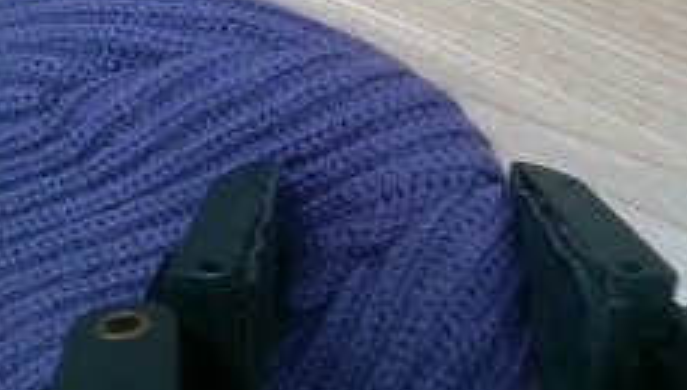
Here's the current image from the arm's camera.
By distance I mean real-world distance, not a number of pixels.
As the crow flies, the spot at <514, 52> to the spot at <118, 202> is 8cm.
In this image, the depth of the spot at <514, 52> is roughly 13cm.
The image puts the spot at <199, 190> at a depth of 10cm.
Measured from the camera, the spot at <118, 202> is 10cm away.
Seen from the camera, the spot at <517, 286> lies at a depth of 9cm.
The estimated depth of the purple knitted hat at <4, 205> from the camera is 10cm.
